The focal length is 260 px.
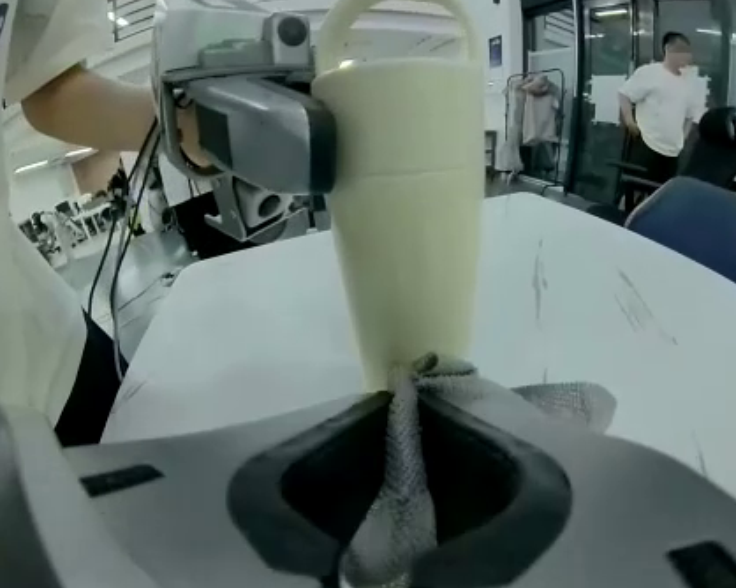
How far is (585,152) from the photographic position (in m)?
2.321

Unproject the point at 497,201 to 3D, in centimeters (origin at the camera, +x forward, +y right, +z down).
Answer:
(48.2, 26.4, -18.9)

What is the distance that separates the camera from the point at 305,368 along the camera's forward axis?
0.225 meters

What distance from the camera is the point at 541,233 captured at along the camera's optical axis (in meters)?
0.354

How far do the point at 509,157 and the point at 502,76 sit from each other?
1224 millimetres

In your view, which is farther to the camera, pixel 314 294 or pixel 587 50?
pixel 587 50

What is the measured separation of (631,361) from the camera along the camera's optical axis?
0.156 meters

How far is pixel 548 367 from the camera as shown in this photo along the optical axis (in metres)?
0.180

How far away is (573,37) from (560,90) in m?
0.732

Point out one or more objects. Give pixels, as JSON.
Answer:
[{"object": "tall cream plastic drink container", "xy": [407, 196]}]

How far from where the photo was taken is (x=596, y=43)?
1495mm

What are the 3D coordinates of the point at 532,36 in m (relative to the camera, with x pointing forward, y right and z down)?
(2.213, 2.164, -3.563)

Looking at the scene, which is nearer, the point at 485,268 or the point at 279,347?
the point at 279,347

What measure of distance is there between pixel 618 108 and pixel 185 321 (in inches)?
148.28

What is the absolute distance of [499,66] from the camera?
2.692m

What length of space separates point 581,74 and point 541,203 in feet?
11.393

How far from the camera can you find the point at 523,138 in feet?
8.752

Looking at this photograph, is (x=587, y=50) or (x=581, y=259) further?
(x=587, y=50)
